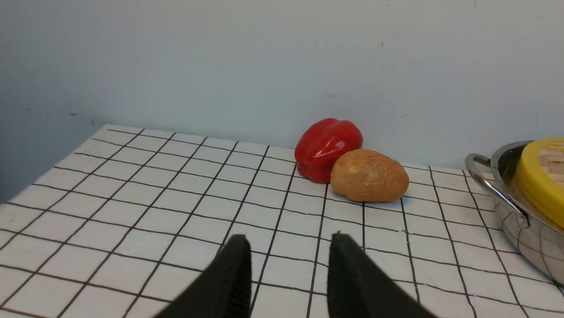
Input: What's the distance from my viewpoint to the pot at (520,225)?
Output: 15.4 in
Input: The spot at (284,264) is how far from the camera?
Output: 14.9 in
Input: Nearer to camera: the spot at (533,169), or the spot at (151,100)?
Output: the spot at (533,169)
